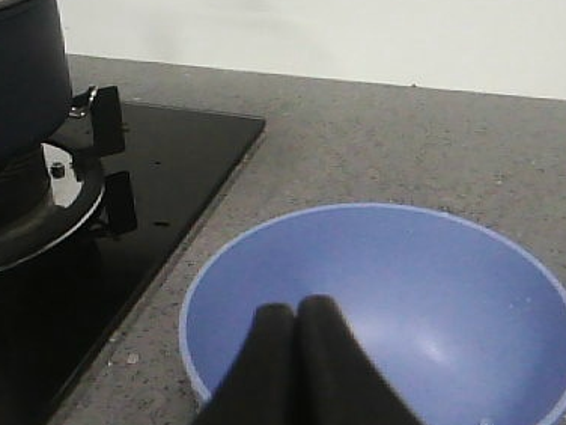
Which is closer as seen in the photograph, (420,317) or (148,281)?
(420,317)

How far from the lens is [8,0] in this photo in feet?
1.192

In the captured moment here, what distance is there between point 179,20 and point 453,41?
9.72 inches

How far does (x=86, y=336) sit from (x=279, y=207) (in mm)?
155

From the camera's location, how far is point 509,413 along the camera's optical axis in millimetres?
304

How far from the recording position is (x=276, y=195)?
0.494 meters

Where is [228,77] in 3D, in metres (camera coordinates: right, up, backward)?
(-0.050, 0.121, -0.658)

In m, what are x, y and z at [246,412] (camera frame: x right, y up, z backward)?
(-0.004, -0.022, -0.083)

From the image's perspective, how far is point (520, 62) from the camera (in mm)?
614

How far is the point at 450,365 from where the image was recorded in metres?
0.340

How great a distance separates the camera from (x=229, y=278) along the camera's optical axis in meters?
0.320

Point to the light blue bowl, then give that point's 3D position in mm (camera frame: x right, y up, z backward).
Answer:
(414, 320), at (63, -51, -354)

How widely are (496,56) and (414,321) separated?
13.44 inches

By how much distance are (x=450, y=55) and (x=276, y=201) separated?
0.239m

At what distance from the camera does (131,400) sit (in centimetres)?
34.7

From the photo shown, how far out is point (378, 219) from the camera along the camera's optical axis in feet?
1.132

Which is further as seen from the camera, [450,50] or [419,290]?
[450,50]

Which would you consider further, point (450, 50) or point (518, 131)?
point (450, 50)
